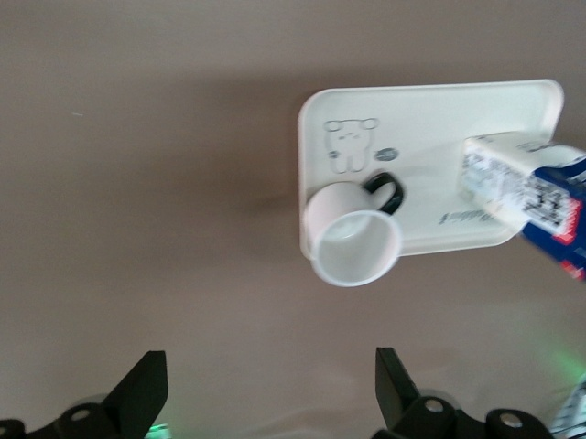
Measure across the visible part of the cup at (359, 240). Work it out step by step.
True size ≈ 11.6 cm
Edge pixels: (349, 182), (367, 282)
Size in the image = √((367 − 349)² + (282 − 182)²) = 102 px
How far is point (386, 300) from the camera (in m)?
0.530
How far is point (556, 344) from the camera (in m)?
0.646
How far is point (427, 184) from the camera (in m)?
0.440
